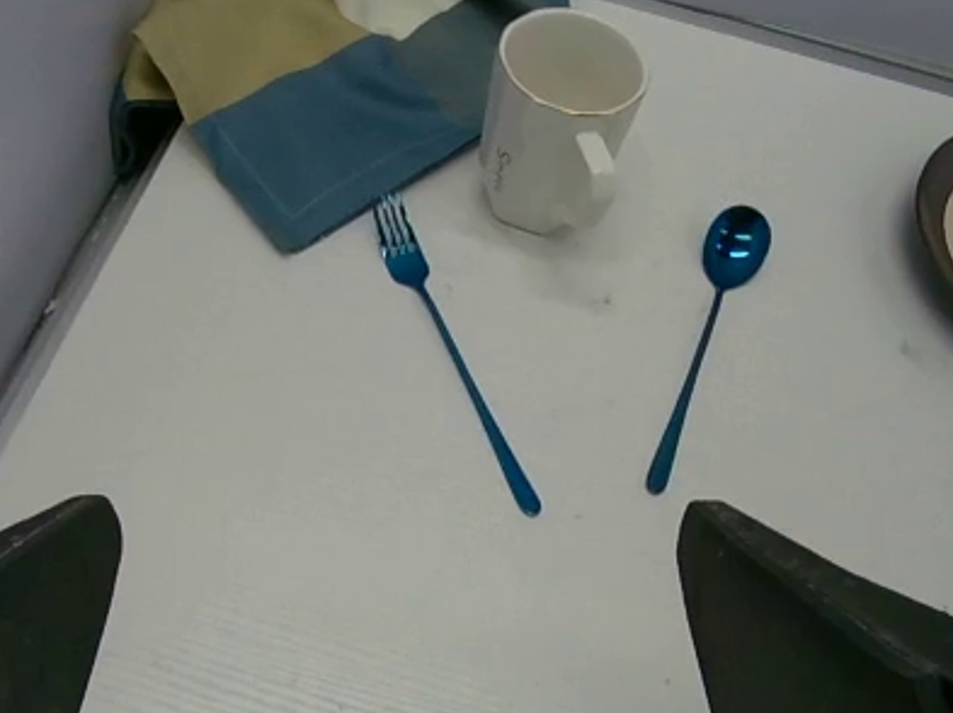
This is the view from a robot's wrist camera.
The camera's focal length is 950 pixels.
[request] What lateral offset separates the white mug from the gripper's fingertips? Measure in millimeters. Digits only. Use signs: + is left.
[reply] -81
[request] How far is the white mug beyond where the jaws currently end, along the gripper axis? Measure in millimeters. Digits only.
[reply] 403
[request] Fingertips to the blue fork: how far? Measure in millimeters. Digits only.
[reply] 429
